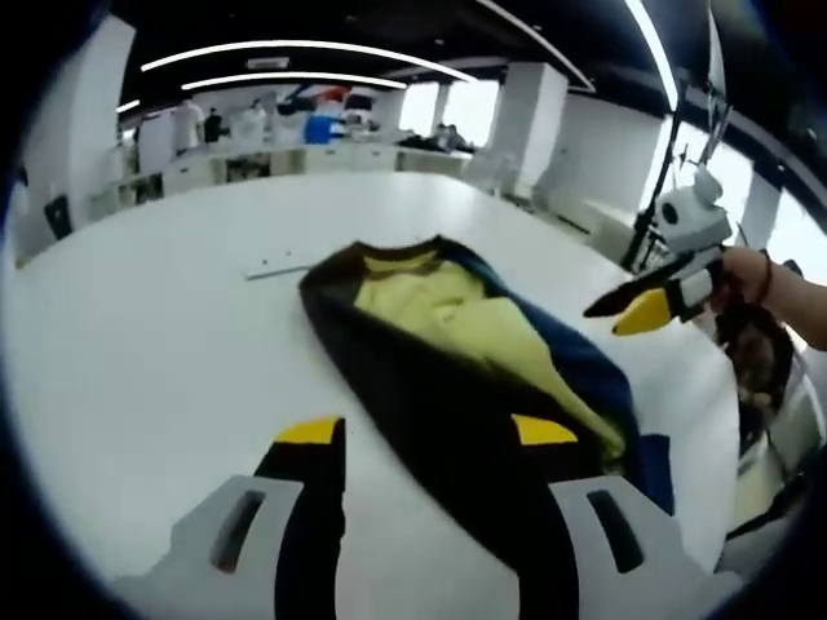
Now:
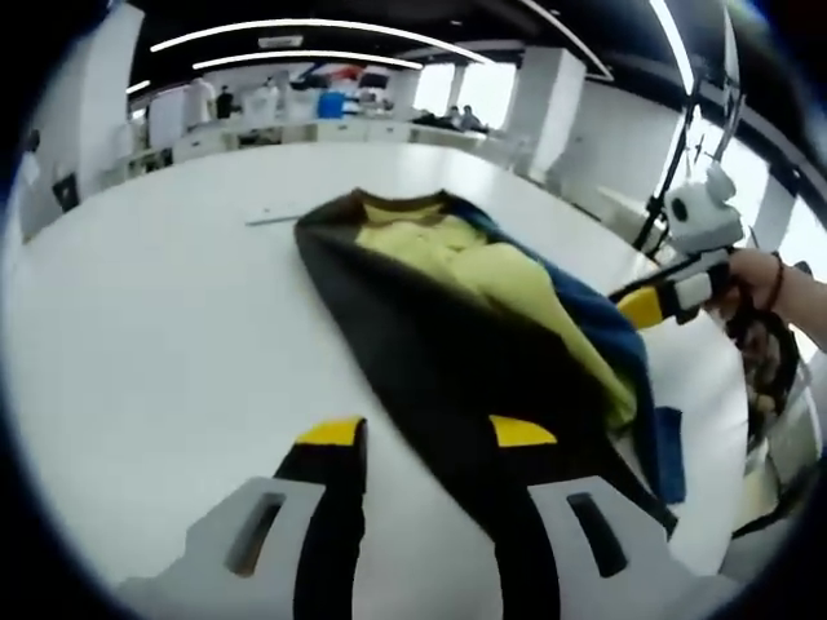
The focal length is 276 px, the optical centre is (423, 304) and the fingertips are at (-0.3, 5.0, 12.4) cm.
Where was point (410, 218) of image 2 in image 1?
[408, 268]
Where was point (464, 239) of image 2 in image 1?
[461, 288]
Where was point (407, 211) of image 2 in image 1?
[405, 259]
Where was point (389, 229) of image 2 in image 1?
[389, 283]
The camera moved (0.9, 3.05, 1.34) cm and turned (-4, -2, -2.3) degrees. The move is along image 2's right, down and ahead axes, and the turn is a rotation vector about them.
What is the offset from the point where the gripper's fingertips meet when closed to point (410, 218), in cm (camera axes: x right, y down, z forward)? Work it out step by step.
In image 1: (408, 268)
Lens distortion: small
Without the rotation = (408, 268) rotated by (4, 2, 2.3) degrees = (419, 248)
Shift in y = 248 - 218 = 30 px
Pixels from centre = 248 - 304 = -56 px
Depth = (focal length * move down - pixels from centre * move ahead) / shift = (276 * 3.05 - (-56) * 1.34) / 30 = (841.8 - (-75.04)) / 30 = 916.84 / 30 = 30.6 cm
Right of the camera ~ -1.5 cm
Down from the camera ~ -9.8 cm
Offset = (right, down, depth) - fingertips = (-1.5, -9.8, 30.6) - (-0.3, 5.0, 12.4) = (-1.2, -14.8, 18.2) cm
Would closing now pinch that exact spot? no
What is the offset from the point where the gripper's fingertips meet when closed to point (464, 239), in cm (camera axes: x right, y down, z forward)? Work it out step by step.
In image 1: (461, 288)
Lens distortion: small
Without the rotation = (461, 288) rotated by (4, 2, 2.3) degrees = (472, 270)
Shift in y = 270 - 239 = 31 px
Pixels from centre = 270 - 304 = -34 px
Depth = (focal length * move down - pixels from centre * move ahead) / shift = (276 * 3.05 - (-34) * 1.34) / 31 = (841.8 - (-45.56)) / 31 = 887.36 / 31 = 28.6 cm
Right of the camera ~ 4.4 cm
Down from the camera ~ -6.9 cm
Offset = (right, down, depth) - fingertips = (4.4, -6.9, 28.6) - (-0.3, 5.0, 12.4) = (4.7, -11.9, 16.2) cm
Would closing now pinch that exact spot? no
